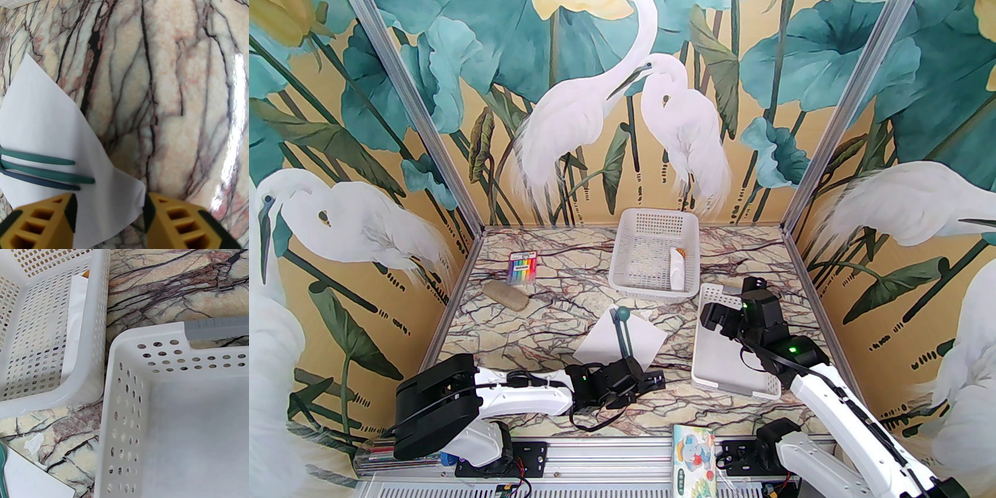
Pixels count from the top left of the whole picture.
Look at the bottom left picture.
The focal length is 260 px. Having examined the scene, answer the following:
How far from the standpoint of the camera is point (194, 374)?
0.260 metres

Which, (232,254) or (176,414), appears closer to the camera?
(176,414)

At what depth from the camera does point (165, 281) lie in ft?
1.122

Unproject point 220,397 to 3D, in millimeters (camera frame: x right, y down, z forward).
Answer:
(97, 23, 247)

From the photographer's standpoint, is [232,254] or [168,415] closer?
[168,415]

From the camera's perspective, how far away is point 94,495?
172mm

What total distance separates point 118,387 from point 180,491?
119 mm

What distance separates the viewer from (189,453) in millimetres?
237

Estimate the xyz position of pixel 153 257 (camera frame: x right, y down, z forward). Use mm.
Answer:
(44, -186, 374)

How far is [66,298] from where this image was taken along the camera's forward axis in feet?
1.314

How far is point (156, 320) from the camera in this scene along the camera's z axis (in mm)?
319

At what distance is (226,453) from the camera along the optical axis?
0.222 meters

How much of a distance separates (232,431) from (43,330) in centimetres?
31.1

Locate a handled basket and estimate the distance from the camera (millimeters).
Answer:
[232,324], 185 millimeters

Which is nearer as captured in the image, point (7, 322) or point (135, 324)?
point (135, 324)

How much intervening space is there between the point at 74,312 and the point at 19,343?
0.138 metres

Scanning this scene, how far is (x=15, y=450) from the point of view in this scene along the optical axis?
324mm

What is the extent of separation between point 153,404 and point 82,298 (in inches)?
6.71
